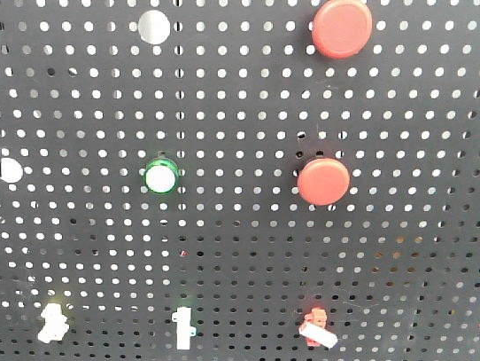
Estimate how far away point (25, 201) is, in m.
0.375
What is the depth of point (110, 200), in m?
0.369
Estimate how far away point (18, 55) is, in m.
0.322
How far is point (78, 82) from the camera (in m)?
0.328
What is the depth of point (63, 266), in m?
0.404
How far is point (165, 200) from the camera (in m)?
0.370
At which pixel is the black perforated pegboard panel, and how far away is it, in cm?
(141, 212), 37.5 cm
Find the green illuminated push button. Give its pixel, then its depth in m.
(161, 176), 0.345 m
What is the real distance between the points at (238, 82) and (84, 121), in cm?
12.3
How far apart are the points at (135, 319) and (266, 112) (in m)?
0.234
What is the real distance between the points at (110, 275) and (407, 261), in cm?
27.1
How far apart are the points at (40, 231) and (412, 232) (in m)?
0.327
